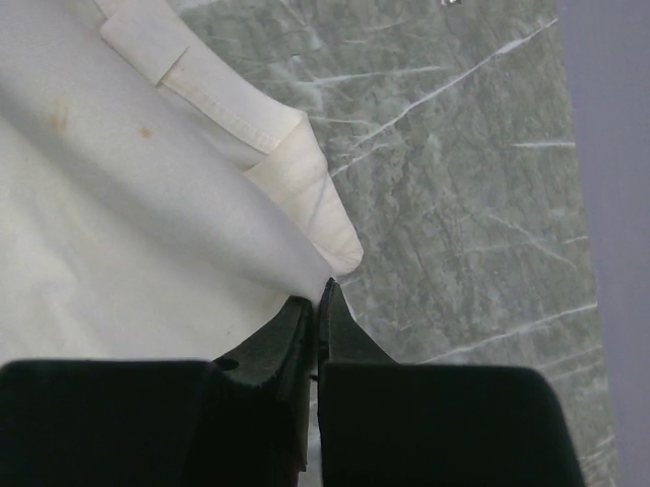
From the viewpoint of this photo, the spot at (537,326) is 13.0 inches away.
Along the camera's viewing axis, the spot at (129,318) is 7.5 inches out.
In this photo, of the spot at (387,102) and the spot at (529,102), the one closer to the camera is the spot at (387,102).
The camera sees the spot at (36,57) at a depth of 5.4 inches.
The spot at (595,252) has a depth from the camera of 13.3 inches.
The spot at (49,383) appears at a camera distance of 1.3 inches.
